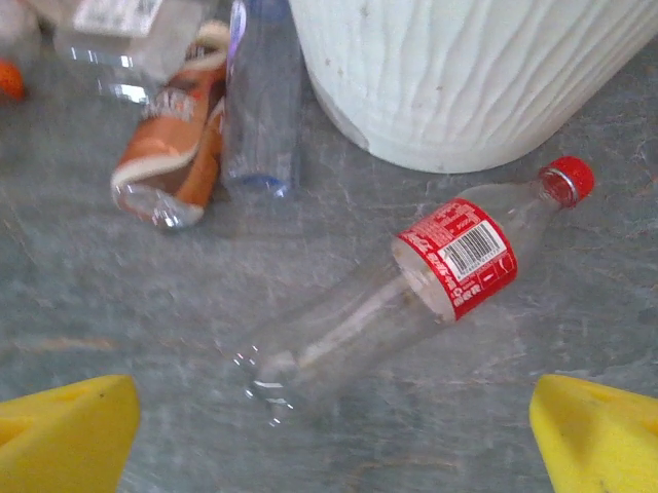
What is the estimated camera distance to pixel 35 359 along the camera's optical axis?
0.897 ft

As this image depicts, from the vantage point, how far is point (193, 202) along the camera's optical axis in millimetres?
256

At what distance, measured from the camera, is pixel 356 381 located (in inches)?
10.14

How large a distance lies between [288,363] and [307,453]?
6.0 centimetres

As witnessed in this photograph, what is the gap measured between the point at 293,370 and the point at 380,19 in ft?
0.622

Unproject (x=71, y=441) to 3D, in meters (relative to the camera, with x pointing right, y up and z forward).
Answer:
(-0.047, -0.035, 0.071)

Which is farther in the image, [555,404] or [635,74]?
[635,74]

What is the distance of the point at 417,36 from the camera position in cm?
17.0

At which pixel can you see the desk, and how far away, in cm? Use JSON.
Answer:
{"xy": [103, 308], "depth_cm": 28.2}

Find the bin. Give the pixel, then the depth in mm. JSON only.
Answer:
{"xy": [463, 83], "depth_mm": 192}

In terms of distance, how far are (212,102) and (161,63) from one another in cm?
5.5

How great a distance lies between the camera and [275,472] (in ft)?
0.802

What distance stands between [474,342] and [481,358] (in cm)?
1.1

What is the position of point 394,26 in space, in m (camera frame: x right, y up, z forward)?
(0.026, 0.093, 0.170)

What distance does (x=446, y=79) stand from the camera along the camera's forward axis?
0.625 feet

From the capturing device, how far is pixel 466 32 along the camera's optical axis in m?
0.160

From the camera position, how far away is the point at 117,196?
250 mm

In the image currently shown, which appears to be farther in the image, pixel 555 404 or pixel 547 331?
pixel 547 331

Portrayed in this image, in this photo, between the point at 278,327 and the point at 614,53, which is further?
the point at 278,327
